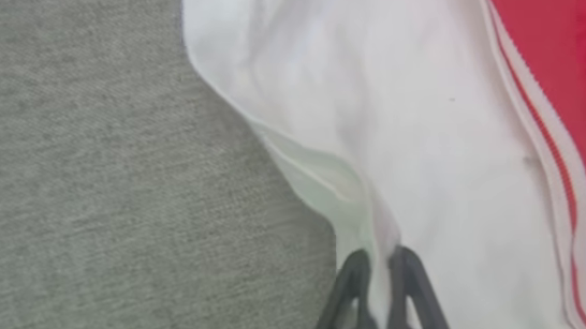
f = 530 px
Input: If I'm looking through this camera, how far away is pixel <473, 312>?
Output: 0.137 m
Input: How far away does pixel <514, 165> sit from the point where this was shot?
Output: 0.143 m
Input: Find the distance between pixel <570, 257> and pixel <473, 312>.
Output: 0.033 m
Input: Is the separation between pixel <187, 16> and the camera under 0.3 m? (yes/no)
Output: Yes
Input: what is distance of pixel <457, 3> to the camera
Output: 0.155 m
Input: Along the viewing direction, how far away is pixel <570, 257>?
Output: 0.136 m
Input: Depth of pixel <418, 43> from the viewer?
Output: 0.152 m
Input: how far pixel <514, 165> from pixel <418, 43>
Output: 0.045 m
